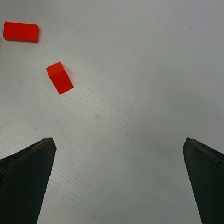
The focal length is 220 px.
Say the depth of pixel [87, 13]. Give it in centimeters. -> 35.4 cm or so.
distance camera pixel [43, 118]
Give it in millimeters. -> Roughly 331 mm from the viewpoint.
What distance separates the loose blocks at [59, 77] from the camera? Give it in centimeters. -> It's roughly 32.2 cm from the lens.
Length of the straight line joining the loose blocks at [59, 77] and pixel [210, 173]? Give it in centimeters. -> It's about 26.5 cm.
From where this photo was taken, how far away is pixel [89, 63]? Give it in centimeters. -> Approximately 34.4 cm.
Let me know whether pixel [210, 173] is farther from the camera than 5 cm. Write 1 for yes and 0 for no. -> 1
